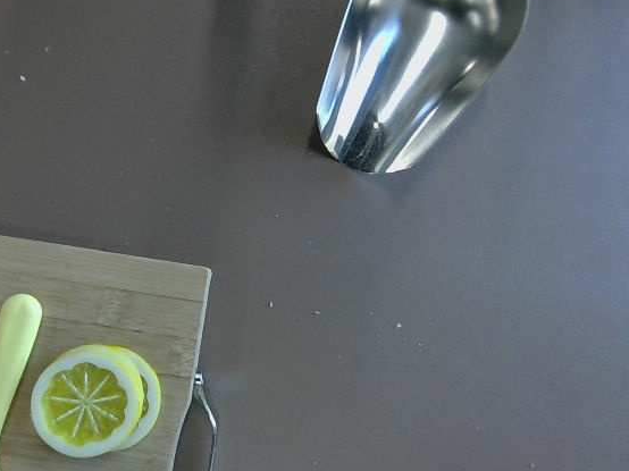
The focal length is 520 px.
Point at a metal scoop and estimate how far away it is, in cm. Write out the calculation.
Pixel: (420, 44)
Endpoints: (336, 42), (481, 88)
Span in the image = sqrt((481 - 336)**2 + (88 - 42)**2) = 152 px
Physical span ~ 9.4 cm
Distance = focal length * physical span / span in the image = 520 * 9.4 / 152 = 32.2 cm
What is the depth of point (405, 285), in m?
0.330
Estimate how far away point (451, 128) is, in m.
0.335
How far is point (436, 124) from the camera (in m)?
0.321
